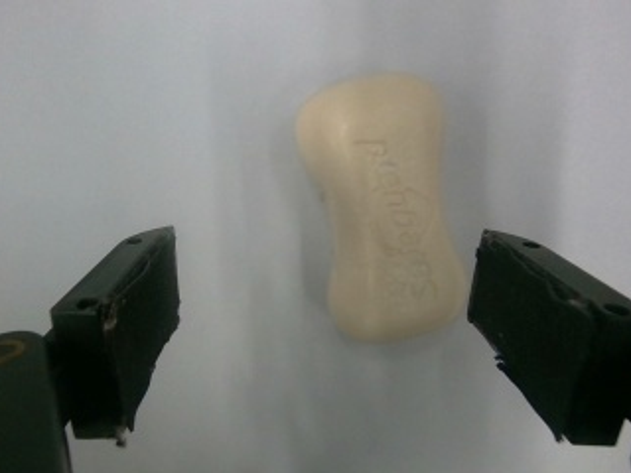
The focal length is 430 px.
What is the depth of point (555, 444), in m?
0.201
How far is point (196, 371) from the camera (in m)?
0.179
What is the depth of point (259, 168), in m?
0.166
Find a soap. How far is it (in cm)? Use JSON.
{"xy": [369, 121], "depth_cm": 13.6}
